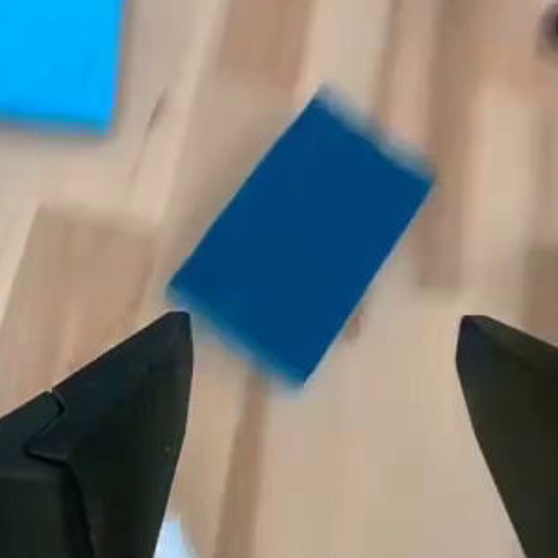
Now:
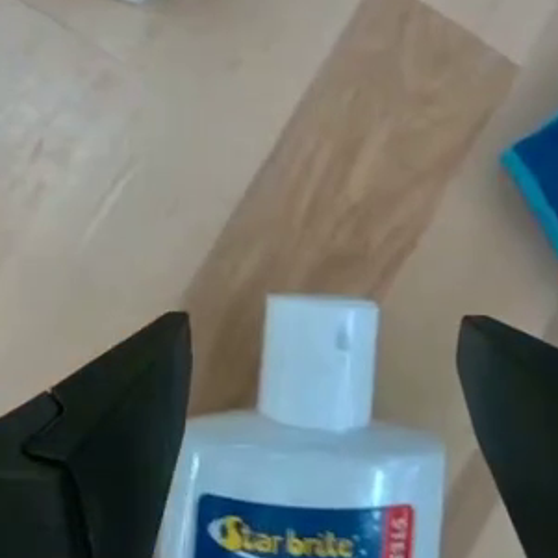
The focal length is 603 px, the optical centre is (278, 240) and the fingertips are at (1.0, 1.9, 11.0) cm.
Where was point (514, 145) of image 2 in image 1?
[170, 281]
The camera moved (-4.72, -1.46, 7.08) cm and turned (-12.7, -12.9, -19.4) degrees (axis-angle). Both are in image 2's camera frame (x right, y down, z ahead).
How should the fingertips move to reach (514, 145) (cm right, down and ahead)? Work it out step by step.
Same point in image 1: (170, 281)
Lens distortion: small
With the camera's turn undone = (170, 281) rotated by (12.7, 12.9, 19.4) degrees = (320, 133)
Parallax in x = 320 - 514 = -194 px
Pixels from centre = 320 - 278 = 42 px
Depth = (focal length * move right - pixels from centre * move ahead) / parallax = (603 * (-4.72) - 42 * 7.08) / (-194) = (-2846.16 - 297.36) / (-194) = -3143.52 / (-194) = 16.2 cm
Right of the camera = (x - centre x) * depth / focal length = (514 - 278) * 16.2 / 603 = 6.3 cm
Down from the camera = (y - centre y) * depth / focal length = (145 - 240) * 16.2 / 603 = -2.6 cm
Offset = (right, down, depth) - fingertips = (6.3, -2.6, 16.2) - (1.0, 1.9, 11.0) = (5.3, -4.5, 5.2) cm
Between the fingers? no
